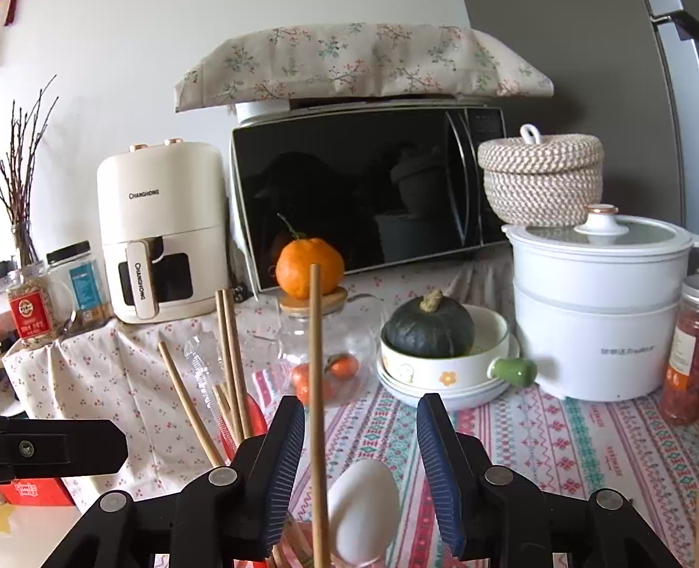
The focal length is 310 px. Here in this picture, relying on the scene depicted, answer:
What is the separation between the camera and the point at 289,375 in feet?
1.536

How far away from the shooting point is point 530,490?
65 mm

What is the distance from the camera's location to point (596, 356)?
0.314 meters

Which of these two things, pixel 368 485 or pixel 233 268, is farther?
pixel 233 268

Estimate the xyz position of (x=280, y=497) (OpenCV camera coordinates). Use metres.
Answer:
(-0.017, 0.052, 0.080)

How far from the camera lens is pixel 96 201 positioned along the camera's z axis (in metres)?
0.728

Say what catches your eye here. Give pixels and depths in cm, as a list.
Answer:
- chopstick (317, 418): 13.6 cm

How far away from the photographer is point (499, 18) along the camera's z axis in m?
0.703

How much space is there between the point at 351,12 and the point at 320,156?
576mm

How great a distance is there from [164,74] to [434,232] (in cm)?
72.8

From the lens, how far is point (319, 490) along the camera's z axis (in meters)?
0.132

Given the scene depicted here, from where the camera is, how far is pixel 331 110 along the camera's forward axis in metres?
0.517

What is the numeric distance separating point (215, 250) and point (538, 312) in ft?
1.649

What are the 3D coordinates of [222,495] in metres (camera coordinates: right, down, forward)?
(-0.028, 0.044, 0.067)

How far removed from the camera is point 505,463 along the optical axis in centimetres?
29.7

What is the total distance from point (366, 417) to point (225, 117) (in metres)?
0.724

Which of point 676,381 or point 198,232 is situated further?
point 198,232

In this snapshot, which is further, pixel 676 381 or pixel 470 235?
pixel 470 235
